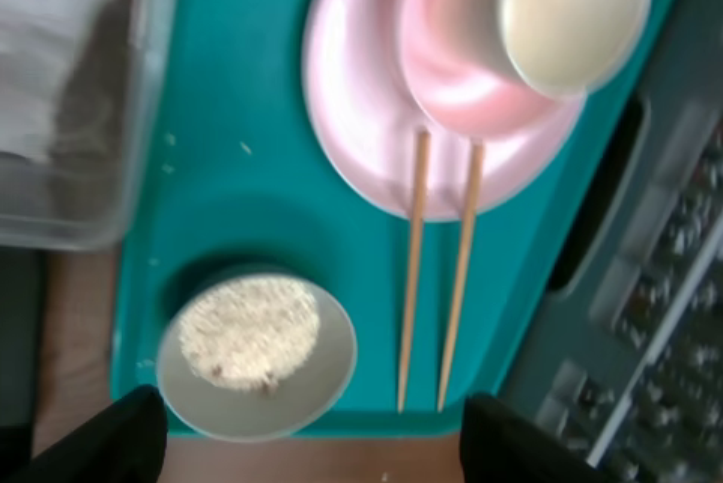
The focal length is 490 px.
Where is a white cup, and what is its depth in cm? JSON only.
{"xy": [543, 23], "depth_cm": 25.9}
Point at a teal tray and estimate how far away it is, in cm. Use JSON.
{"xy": [248, 199], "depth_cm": 30.0}
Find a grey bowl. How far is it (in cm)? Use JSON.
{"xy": [232, 416], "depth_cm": 32.0}
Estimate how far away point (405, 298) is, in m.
0.359
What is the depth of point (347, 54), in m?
0.275
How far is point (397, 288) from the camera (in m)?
0.354
